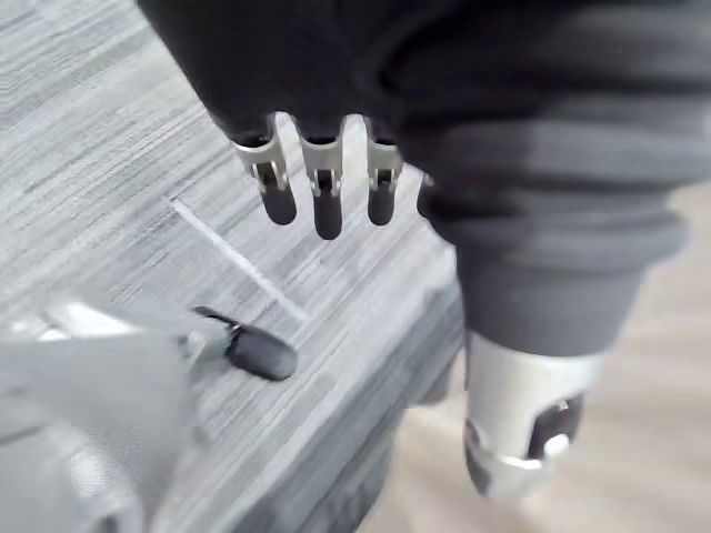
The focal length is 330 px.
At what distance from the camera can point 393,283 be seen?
2.484ft

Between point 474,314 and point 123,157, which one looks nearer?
point 474,314

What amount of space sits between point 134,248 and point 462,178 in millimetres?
697

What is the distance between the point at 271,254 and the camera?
67.5 centimetres

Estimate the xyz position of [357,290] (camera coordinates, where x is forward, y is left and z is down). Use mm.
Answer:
(723, 17, 29)

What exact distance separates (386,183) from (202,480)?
65.0 cm

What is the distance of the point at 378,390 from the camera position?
706 mm

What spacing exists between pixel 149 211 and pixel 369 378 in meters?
0.53

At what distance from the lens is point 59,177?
600 mm

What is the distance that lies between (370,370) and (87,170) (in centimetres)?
65.6

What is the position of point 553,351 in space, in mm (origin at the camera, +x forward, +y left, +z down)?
(66, -37, 15)

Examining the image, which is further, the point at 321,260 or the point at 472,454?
the point at 321,260

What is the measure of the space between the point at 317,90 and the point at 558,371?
0.08m

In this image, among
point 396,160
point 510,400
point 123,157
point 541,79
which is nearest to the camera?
point 541,79

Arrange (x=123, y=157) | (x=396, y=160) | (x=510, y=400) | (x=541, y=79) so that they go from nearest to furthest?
(x=541, y=79) → (x=510, y=400) → (x=396, y=160) → (x=123, y=157)

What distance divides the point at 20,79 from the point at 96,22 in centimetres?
18.7

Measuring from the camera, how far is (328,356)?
681mm

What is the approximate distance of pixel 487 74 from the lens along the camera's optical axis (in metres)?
0.05

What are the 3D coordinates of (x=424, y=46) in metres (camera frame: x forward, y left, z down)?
(0.055, -0.010, -0.038)

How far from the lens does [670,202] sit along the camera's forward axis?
0.06m

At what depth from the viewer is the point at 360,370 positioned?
69.9 cm

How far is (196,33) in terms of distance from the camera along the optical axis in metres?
0.08

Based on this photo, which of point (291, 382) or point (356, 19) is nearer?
point (356, 19)
